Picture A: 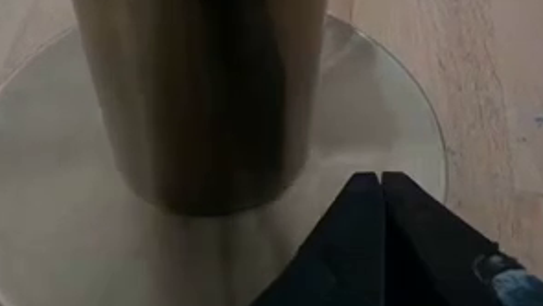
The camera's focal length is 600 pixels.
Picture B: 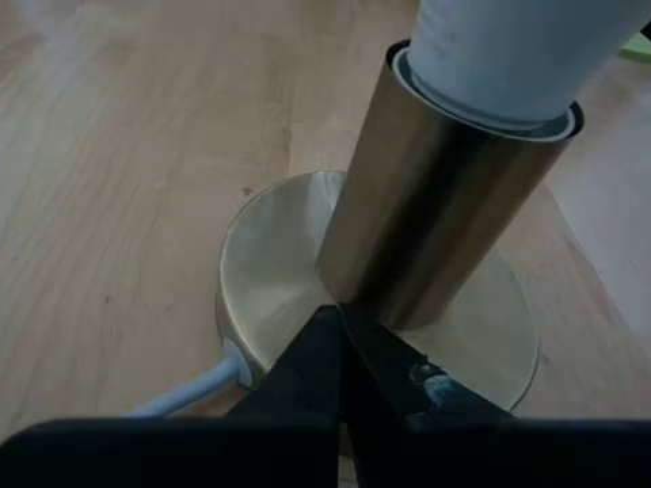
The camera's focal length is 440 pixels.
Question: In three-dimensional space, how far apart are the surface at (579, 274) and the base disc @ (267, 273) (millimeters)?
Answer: 124 mm.

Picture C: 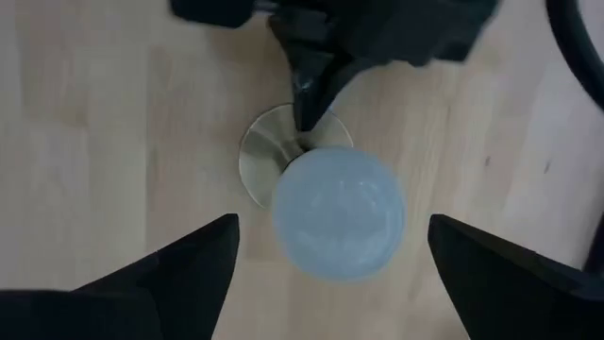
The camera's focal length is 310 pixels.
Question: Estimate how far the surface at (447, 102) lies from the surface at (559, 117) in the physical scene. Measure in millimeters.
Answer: 122 mm.

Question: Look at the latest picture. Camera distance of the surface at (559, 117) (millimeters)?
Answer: 297 mm.

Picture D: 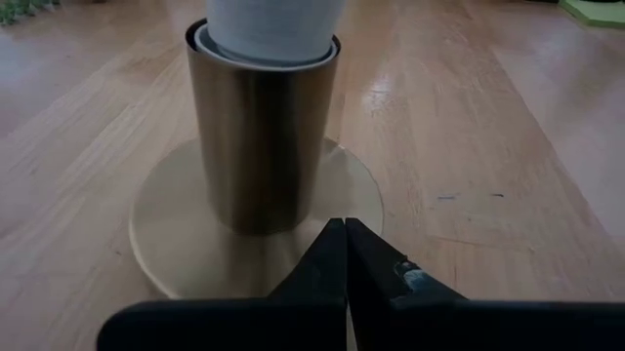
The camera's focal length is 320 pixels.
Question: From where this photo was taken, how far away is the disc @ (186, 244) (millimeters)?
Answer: 145 mm.

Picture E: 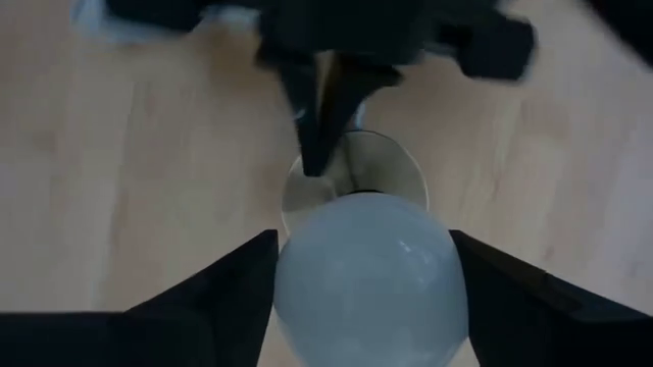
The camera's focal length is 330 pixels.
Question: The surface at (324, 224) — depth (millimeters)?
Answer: 94 mm.

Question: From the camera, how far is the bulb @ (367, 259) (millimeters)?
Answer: 87 mm.

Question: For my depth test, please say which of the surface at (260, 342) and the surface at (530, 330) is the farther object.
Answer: The surface at (260, 342).

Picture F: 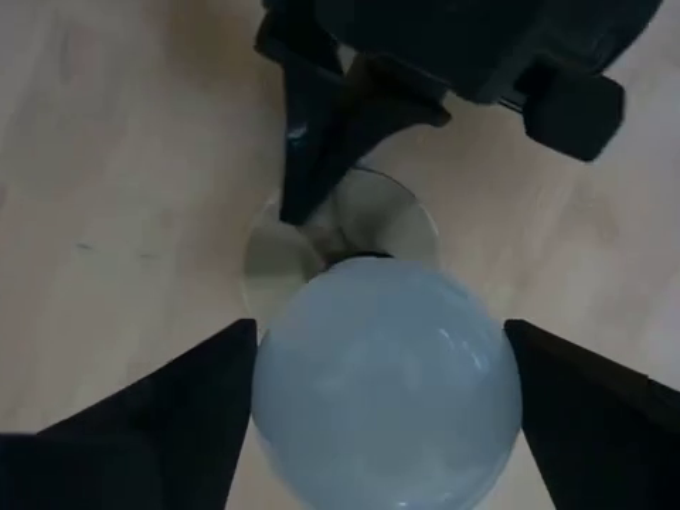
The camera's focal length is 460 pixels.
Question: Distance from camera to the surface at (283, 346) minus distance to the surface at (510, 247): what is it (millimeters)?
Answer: -149 mm.

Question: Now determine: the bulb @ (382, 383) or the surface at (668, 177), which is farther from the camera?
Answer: The surface at (668, 177).

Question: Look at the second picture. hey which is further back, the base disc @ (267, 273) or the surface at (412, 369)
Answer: The base disc @ (267, 273).

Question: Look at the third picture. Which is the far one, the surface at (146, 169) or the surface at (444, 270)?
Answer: The surface at (146, 169).

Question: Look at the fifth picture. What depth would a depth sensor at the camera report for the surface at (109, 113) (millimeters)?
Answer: 212 mm.

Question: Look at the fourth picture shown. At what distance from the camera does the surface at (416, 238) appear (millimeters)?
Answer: 171 mm.

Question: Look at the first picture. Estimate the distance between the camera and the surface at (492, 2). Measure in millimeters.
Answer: 226 mm.

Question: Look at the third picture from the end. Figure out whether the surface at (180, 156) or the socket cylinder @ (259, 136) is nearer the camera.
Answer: The socket cylinder @ (259, 136).

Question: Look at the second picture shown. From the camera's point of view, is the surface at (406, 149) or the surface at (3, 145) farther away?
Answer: The surface at (3, 145).

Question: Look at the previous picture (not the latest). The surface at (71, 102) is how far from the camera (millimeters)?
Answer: 210 mm.

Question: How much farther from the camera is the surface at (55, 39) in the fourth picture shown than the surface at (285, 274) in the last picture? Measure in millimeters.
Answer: 69 mm.

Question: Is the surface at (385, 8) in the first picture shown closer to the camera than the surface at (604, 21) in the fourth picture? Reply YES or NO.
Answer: YES.

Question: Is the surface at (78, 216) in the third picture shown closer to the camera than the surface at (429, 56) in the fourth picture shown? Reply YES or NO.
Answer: YES.

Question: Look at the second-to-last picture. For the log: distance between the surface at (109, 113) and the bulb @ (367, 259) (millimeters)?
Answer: 207 mm.

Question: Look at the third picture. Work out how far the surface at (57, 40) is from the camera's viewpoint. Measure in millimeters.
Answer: 218 mm.

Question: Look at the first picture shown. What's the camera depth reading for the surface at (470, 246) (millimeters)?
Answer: 74 mm.

